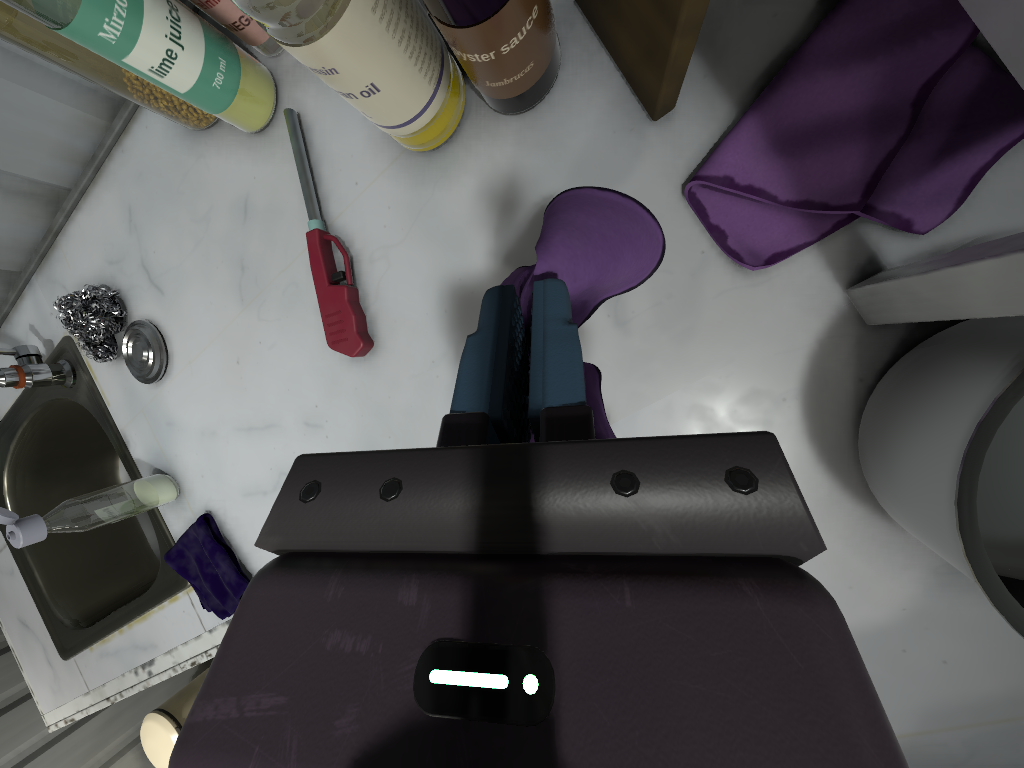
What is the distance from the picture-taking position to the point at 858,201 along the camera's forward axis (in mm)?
228

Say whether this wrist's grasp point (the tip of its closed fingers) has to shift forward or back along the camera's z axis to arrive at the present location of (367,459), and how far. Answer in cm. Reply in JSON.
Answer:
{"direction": "back", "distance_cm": 5.5}

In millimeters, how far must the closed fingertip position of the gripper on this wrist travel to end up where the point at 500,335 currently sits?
31

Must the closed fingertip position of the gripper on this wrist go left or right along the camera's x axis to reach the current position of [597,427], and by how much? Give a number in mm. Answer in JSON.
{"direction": "right", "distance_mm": 32}

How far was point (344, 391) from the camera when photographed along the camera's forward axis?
38.7 cm

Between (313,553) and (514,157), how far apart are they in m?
0.325

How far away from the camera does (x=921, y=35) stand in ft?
0.659

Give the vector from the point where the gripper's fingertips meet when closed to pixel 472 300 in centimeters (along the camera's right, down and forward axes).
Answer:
(-4.3, -5.5, 20.0)

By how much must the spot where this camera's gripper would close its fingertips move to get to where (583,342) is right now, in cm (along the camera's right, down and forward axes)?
(5.2, -1.4, 17.3)

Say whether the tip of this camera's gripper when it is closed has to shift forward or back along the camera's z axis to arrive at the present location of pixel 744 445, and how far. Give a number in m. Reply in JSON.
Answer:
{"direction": "back", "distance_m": 0.069}

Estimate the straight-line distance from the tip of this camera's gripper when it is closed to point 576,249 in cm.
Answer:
3.7

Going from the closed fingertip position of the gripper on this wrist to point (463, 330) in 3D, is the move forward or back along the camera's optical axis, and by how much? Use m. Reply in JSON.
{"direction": "forward", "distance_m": 0.206}

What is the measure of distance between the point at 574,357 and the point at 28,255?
86.4cm

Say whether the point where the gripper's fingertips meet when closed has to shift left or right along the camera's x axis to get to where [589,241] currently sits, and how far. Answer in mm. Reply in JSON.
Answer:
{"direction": "right", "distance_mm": 24}

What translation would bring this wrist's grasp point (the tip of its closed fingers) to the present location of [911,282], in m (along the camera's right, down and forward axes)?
(0.200, -0.032, 0.058)

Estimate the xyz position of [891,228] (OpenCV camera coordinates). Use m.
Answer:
(0.245, -0.100, 0.233)

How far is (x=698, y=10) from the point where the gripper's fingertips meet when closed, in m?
0.200

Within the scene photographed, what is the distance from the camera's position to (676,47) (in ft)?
0.664

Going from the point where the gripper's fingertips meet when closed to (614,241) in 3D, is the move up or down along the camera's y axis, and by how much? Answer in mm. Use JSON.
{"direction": "up", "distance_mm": 41}

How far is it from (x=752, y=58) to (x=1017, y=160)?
6.47 inches
